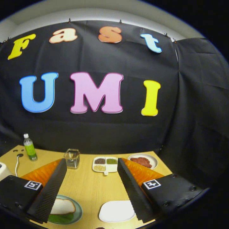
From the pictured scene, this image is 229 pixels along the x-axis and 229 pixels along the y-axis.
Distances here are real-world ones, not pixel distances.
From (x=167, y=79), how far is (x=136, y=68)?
32.3cm

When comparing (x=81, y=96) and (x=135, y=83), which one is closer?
(x=81, y=96)

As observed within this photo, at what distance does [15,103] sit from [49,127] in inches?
15.57

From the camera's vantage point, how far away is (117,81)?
0.70 metres

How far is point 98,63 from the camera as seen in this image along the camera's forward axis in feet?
2.13

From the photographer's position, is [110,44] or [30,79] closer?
[30,79]

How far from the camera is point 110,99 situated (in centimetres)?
70.4

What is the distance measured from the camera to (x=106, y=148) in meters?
0.76

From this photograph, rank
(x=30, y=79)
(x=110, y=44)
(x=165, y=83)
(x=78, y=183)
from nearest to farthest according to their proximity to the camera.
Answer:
1. (x=78, y=183)
2. (x=30, y=79)
3. (x=110, y=44)
4. (x=165, y=83)

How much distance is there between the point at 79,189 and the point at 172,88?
1.09 meters

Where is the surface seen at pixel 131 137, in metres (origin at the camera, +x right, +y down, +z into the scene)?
(0.141, 0.207, 0.797)

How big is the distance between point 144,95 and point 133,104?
0.12m

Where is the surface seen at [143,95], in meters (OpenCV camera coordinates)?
(0.228, -0.161, 0.765)

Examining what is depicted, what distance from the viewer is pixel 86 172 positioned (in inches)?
18.46

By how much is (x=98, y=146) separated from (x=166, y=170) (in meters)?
0.53

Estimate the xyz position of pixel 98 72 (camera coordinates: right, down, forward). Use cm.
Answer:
(-9.8, -33.4, 65.9)

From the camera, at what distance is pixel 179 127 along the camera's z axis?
2.785 ft

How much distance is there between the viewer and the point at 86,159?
618 mm

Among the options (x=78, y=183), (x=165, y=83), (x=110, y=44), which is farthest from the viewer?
(x=165, y=83)

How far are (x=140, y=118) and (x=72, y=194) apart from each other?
71.3cm

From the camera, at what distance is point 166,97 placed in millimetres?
828

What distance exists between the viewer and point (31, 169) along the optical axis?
1.226 feet

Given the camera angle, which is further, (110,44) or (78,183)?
(110,44)
